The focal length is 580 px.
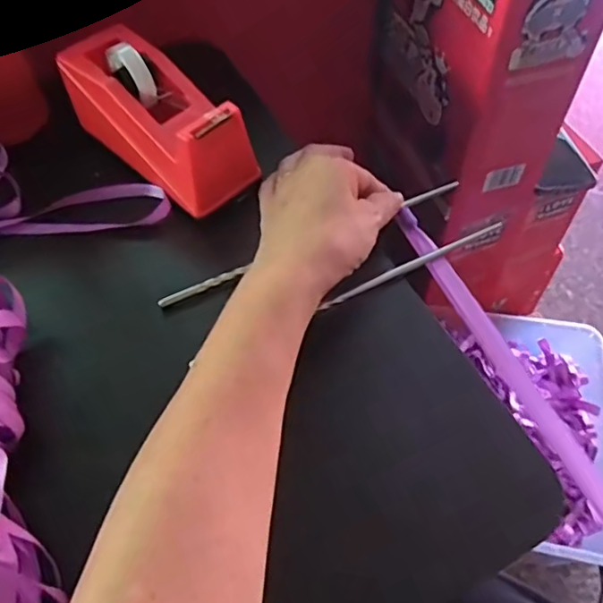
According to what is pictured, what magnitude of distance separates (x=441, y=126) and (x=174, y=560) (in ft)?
1.657

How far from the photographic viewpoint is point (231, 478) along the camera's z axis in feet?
0.789

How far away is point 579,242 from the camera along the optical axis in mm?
1394

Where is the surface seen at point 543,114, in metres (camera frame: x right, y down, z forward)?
(0.230, -0.178, 0.553)

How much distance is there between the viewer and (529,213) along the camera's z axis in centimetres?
71.1

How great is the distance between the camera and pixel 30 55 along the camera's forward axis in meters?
0.466

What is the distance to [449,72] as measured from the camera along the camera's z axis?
0.551 m

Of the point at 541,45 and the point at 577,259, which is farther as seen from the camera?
the point at 577,259

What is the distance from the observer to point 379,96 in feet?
2.400

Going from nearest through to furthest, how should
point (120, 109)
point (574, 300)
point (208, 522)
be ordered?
1. point (208, 522)
2. point (120, 109)
3. point (574, 300)

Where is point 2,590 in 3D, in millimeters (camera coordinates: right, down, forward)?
(-128, 124, 249)

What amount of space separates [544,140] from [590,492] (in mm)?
399

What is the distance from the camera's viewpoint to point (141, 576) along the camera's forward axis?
0.686ft

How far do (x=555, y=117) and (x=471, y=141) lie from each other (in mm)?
87

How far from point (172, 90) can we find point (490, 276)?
0.578 metres

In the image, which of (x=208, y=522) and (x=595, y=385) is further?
(x=595, y=385)

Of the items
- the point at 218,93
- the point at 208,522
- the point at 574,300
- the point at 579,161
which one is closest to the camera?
the point at 208,522

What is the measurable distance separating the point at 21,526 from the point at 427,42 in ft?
1.772

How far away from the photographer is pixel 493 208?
0.646 m

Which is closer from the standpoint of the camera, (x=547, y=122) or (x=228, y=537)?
(x=228, y=537)

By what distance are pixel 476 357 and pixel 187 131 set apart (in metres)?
0.514

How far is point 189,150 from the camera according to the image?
1.192 feet

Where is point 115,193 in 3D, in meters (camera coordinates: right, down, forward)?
(-0.134, -0.078, 0.420)
